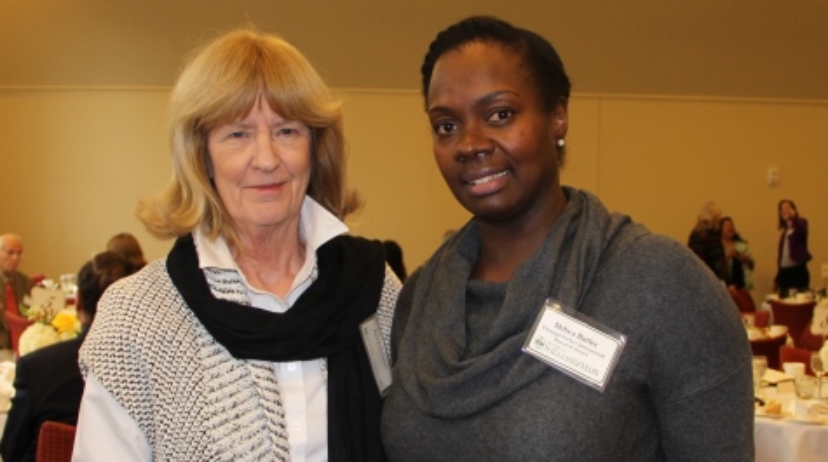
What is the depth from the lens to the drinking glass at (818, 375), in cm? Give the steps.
Edge pixels: (815, 352), (822, 398)
True span across the view ≈ 25.9 cm
Span in pixels = √((822 − 815)² + (398 − 352)²) = 47 px
Focal length ≈ 890 px
Distance = focal length × true span / span in pixels = 890 × 25.9 / 47 = 490.4 cm
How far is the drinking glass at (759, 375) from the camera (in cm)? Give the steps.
Edge pixels: (753, 356), (755, 394)
True span across the view ≈ 21.5 cm
Span in pixels = √((755 − 753)² + (394 − 356)²) = 38 px
Distance = focal length × true span / span in pixels = 890 × 21.5 / 38 = 503.6 cm
